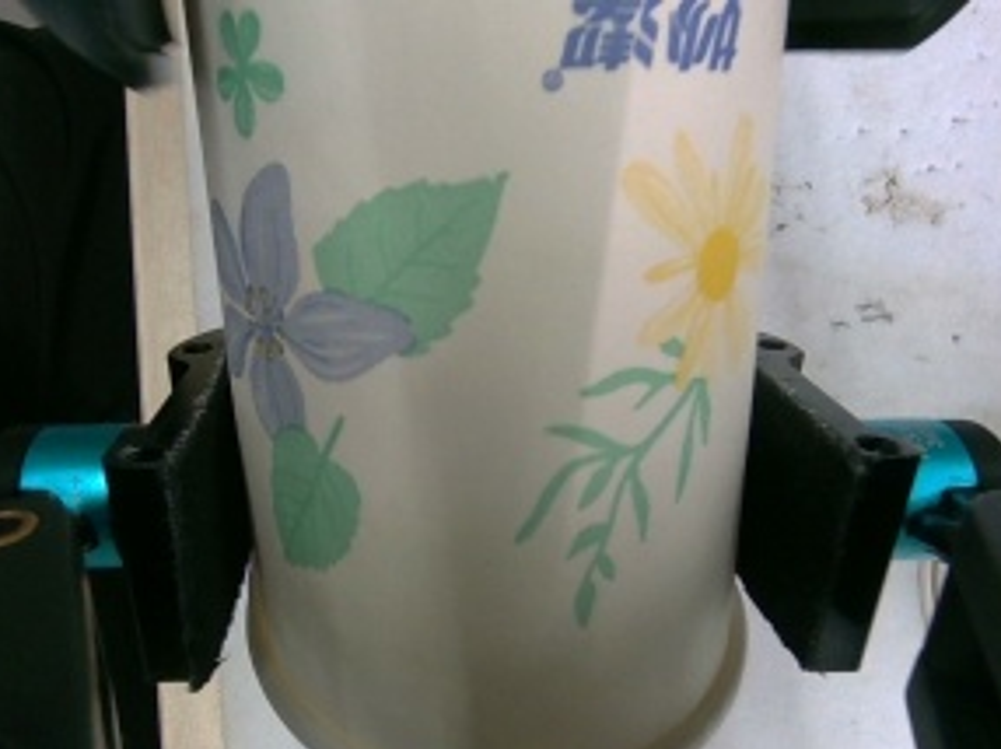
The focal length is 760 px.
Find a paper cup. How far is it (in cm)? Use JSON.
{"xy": [491, 162], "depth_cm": 4.9}
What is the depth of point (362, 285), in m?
0.053
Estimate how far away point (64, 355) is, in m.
0.280
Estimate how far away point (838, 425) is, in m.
0.071
